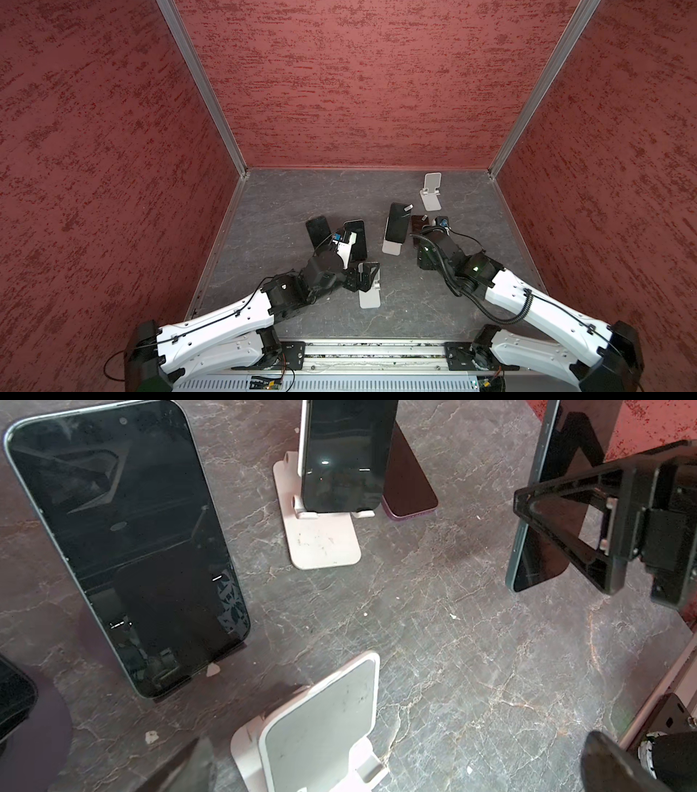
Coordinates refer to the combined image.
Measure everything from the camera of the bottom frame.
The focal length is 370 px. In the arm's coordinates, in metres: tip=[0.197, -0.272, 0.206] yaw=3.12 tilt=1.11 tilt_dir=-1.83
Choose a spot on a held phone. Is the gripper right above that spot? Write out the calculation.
Held phone: at (580, 446)
Spot straight below the gripper: (298, 779)
Offset right in the picture ~ 0.131 m
Offset up in the picture ~ 0.171 m
Picture right, in the arm's axes = (cos(yaw), sin(yaw)) = (cos(3.12), sin(3.12)) = (-1.000, 0.022)
Picture up, in the arm's axes = (-sin(yaw), cos(yaw)) = (-0.022, -1.000)
Move = offset right * picture right + offset up * picture up = 0.131 * (-1.000, 0.022) + 0.171 * (-0.022, -1.000) = (-0.135, -0.168) m
New position = tip + move = (0.197, -0.272) + (-0.135, -0.168) = (0.062, -0.440) m
Length of the move = sqrt((-0.135)**2 + (-0.168)**2) = 0.216 m
Lined up (within 0.02 m)? 0.216 >= 0.02, so no
